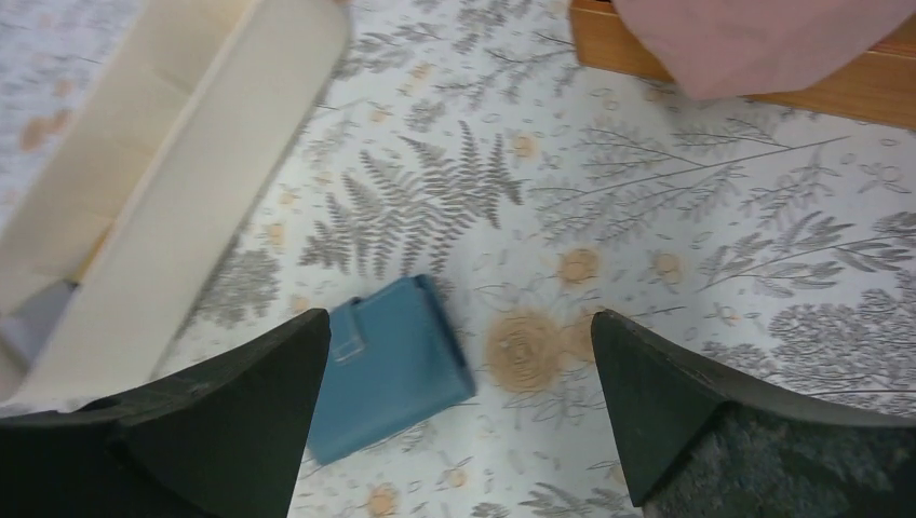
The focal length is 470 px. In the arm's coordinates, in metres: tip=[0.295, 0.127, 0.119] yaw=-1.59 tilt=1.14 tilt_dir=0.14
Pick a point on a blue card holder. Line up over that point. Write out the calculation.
Blue card holder: pixel (395, 372)
Spot straight below the gripper: (533, 344)
Error right in the image ≈ -0.072 m
Error up in the image ≈ -0.014 m
Image right, in the arm's axes = (cos(yaw), sin(yaw)) = (cos(-1.59), sin(-1.59)) = (-0.019, -1.000)
Image up, in the arm's axes = (-sin(yaw), cos(yaw)) = (1.000, -0.019)
Move = error right × image right + error up × image up = -0.072 × (-0.019, -1.000) + (-0.014) × (1.000, -0.019) = (-0.013, 0.072) m
Goal = tip + move = (0.295, 0.127) + (-0.013, 0.072) = (0.282, 0.199) m
Length of the move = √((-0.013)² + 0.072²) = 0.073 m
Lined up already (within 0.02 m)? 0.073 ≥ 0.02, so no
